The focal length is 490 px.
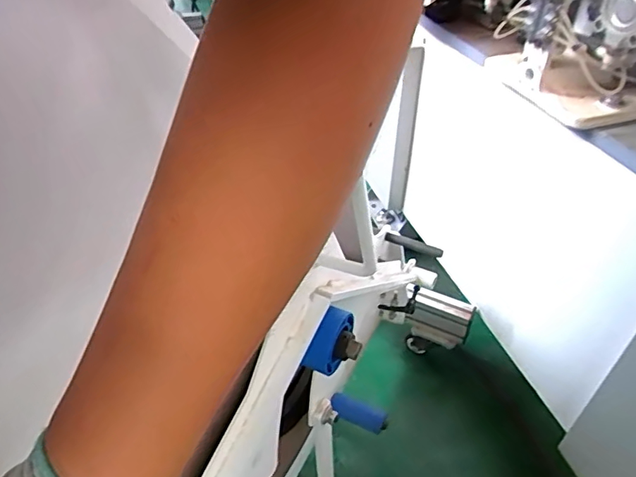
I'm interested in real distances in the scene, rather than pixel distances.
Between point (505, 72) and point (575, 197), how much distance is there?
22.3 cm

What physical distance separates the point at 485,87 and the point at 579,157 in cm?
20.3

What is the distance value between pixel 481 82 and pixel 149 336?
777 millimetres

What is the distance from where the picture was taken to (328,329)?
0.517 m

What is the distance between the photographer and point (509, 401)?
991 mm

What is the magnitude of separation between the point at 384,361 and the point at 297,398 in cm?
55.4

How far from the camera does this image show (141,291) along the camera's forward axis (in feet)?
0.597

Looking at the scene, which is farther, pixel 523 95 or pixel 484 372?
pixel 484 372

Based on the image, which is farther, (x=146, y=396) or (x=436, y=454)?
(x=436, y=454)

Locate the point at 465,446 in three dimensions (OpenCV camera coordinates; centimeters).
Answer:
(29.2, 41.2, 96.9)

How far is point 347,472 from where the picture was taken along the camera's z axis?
90.1cm

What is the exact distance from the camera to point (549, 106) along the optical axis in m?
0.667

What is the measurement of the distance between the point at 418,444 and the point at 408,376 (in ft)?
0.487

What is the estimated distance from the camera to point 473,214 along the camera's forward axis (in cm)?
103.4

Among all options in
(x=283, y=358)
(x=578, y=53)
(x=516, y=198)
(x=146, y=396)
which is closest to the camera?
(x=146, y=396)

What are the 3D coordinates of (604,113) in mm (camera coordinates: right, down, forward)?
(375, -163, 640)

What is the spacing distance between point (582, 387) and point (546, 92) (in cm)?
46.3

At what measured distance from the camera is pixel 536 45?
630 mm

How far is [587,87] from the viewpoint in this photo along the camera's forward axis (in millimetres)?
628

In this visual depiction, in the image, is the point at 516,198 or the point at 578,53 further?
the point at 516,198

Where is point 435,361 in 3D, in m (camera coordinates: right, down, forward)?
(0.263, 0.276, 1.095)

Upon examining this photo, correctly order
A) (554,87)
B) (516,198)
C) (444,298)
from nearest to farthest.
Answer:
1. (554,87)
2. (516,198)
3. (444,298)

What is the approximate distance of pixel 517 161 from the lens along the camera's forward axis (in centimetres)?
82.9
